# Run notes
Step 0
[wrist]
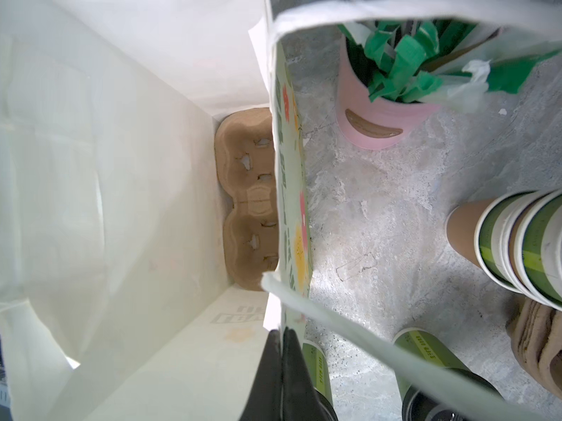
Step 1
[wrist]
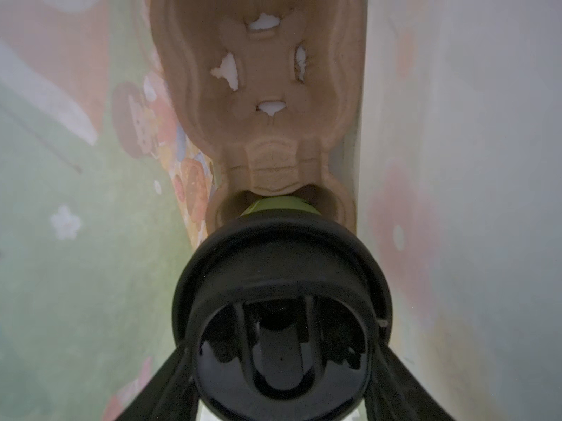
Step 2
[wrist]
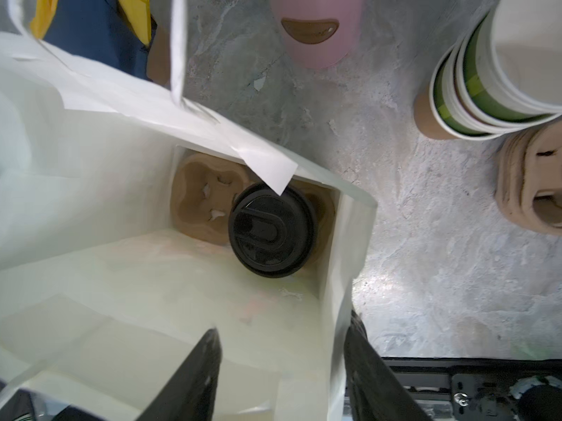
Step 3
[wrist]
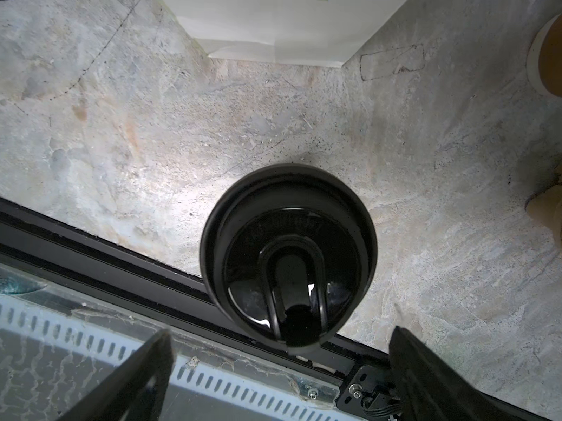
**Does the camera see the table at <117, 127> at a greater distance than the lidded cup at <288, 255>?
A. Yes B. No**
A. Yes

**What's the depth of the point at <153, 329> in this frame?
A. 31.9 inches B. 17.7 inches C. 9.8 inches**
C. 9.8 inches

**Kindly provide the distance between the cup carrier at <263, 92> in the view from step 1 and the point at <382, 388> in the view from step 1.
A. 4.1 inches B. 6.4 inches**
B. 6.4 inches

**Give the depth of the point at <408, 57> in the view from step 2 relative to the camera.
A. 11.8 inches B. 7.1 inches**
A. 11.8 inches

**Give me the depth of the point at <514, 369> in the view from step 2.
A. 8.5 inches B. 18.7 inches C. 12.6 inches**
C. 12.6 inches

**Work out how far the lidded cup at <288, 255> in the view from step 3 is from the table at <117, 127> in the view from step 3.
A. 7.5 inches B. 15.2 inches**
A. 7.5 inches

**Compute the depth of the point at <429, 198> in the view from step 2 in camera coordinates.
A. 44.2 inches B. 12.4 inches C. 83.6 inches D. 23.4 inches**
B. 12.4 inches

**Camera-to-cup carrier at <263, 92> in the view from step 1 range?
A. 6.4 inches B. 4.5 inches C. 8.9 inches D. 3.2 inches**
A. 6.4 inches

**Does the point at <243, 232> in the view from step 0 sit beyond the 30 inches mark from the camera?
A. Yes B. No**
B. No

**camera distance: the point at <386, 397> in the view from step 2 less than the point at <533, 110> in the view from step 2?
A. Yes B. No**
A. Yes

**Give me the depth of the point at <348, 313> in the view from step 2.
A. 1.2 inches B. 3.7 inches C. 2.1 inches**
B. 3.7 inches

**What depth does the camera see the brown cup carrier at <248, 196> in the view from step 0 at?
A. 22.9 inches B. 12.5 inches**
B. 12.5 inches

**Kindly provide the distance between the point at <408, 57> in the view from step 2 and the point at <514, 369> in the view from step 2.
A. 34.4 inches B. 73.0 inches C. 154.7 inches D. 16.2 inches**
D. 16.2 inches

